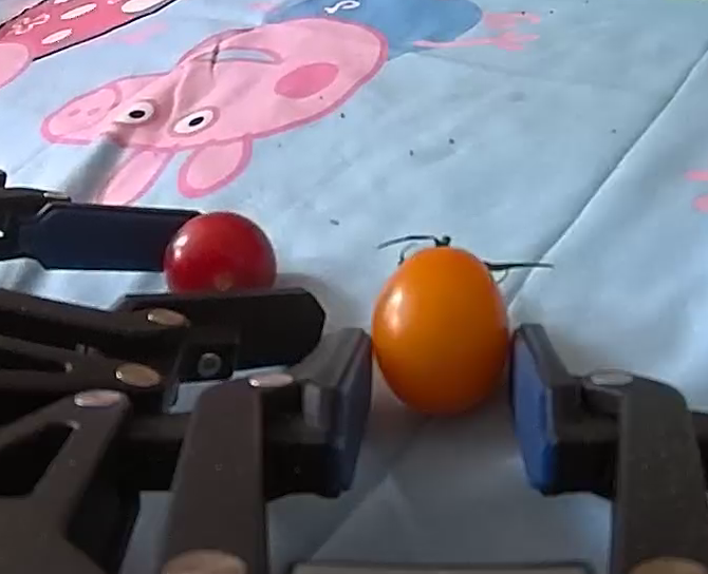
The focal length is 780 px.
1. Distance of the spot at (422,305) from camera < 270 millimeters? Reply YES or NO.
YES
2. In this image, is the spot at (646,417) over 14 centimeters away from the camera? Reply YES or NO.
NO
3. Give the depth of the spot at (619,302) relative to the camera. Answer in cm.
around 17.3 centimeters
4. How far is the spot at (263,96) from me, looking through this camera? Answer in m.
around 0.318 meters
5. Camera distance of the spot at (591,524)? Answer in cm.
around 13.2 centimeters
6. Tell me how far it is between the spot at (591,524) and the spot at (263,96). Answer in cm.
around 23.6 centimeters
